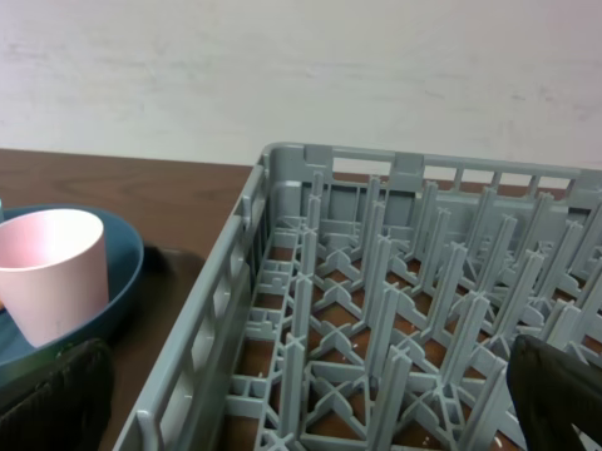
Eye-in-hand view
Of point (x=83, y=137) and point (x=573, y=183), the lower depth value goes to point (x=573, y=183).
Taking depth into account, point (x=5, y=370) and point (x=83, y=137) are 469 mm apart.
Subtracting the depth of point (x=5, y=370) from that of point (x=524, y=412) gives -135 mm.
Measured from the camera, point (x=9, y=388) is 70 mm away.
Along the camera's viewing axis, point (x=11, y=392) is 69 mm out.
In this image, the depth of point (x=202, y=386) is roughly 215 mm.
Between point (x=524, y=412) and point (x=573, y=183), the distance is 377 mm.
